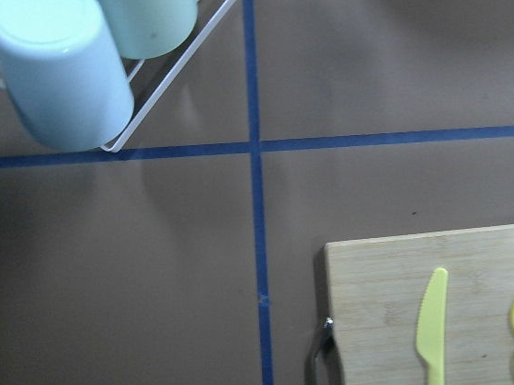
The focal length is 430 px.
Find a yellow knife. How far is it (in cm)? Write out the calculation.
Location: (432, 314)
Endpoints: (416, 342), (443, 342)
Apparent span = 443 − 416 = 27 px
Actual span ≈ 2.2 cm
Depth = focal length × actual span ÷ apparent span = 430 × 2.2 ÷ 27 = 35.0 cm
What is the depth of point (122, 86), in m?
0.272
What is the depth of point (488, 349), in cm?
35.5
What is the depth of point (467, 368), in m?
0.355
